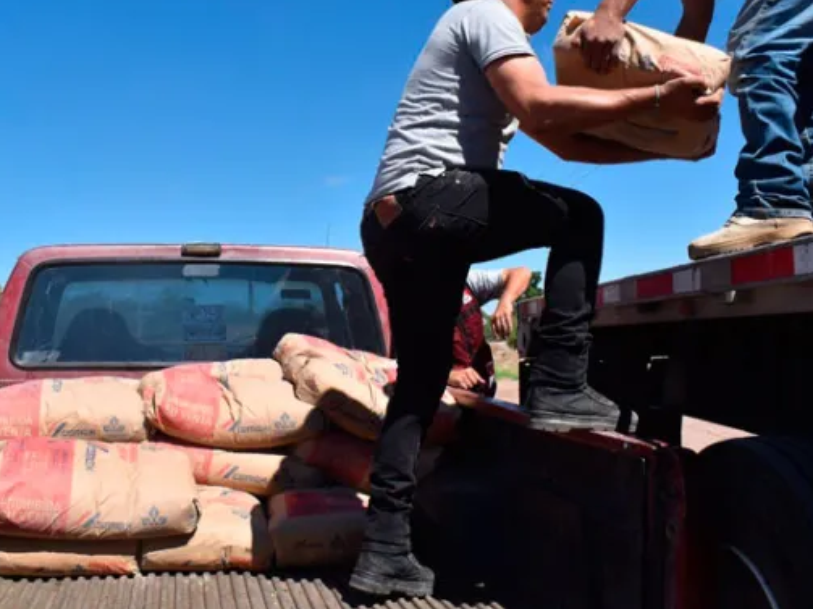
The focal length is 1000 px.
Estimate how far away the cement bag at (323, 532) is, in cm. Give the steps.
Edges: (267, 525), (364, 525)
True size ≈ 31.3 cm
Apparent size = 364 - 267 = 97 px
Distance from the camera = focal length · true size / apparent size = 1000 · 31.3 / 97 = 322.7 cm
